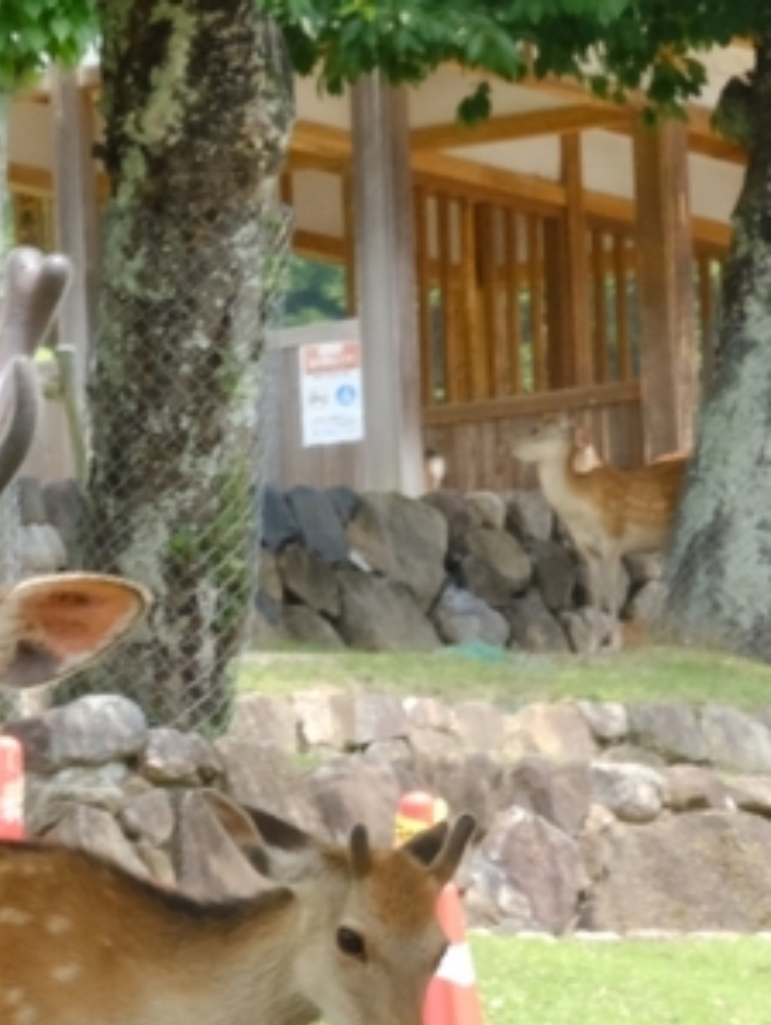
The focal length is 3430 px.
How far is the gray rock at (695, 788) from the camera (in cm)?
1432.0
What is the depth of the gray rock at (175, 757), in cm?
1237.5
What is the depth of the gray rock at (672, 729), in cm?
1518.0
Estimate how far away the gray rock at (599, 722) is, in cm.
1503.9
